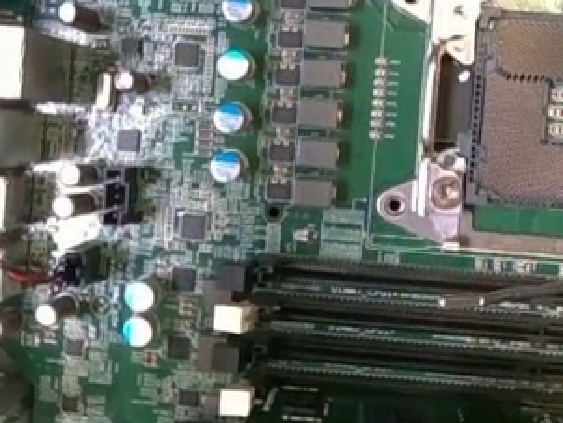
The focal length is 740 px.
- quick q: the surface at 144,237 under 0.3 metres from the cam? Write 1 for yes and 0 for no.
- 1
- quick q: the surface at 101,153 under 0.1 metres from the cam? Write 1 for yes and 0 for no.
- 0
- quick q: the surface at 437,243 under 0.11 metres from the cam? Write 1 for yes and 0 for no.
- 0
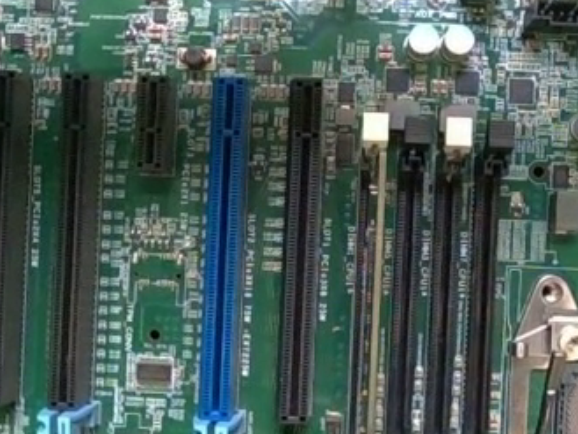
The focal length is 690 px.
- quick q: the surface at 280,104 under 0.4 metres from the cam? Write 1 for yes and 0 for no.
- 1
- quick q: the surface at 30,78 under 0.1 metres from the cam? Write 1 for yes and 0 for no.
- 0
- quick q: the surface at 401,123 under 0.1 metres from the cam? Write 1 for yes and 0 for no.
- 0
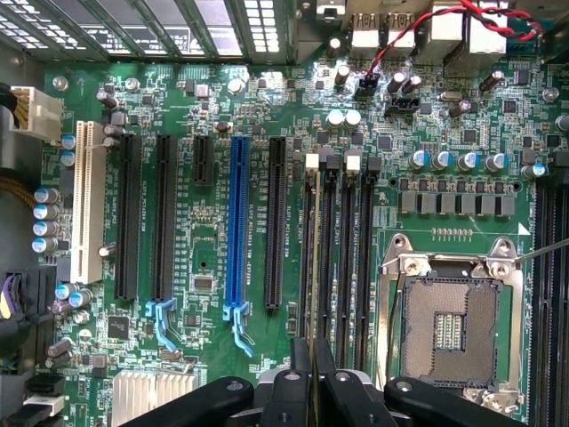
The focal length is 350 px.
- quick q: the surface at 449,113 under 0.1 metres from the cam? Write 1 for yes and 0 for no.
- 0
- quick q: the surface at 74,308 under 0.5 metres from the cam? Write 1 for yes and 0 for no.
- 1
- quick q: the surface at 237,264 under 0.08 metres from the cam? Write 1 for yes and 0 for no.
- 0
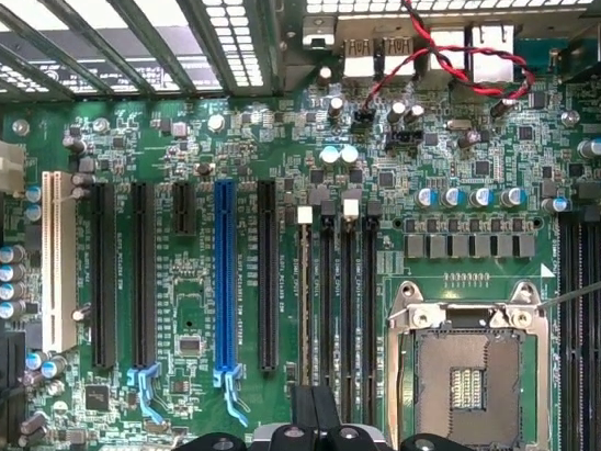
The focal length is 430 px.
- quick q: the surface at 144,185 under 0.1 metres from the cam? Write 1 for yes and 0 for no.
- 0
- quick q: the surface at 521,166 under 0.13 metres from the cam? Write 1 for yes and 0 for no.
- 0
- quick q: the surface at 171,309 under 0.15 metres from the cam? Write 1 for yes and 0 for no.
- 0
